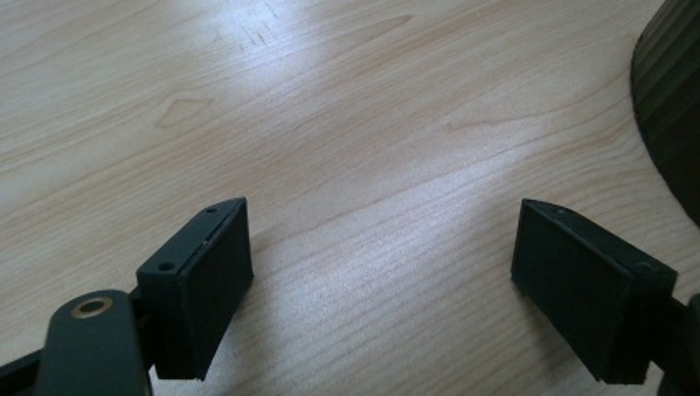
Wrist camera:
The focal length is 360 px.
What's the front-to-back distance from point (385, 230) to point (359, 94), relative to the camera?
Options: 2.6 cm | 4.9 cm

2.6 cm

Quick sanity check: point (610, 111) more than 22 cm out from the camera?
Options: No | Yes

No

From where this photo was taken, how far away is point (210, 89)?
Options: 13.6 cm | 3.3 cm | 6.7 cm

13.6 cm

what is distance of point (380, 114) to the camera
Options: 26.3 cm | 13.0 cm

13.0 cm

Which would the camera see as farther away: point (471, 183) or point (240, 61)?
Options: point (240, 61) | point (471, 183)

point (240, 61)

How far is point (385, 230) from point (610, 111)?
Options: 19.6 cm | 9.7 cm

9.7 cm

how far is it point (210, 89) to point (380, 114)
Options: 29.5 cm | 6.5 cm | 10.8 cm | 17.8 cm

6.5 cm

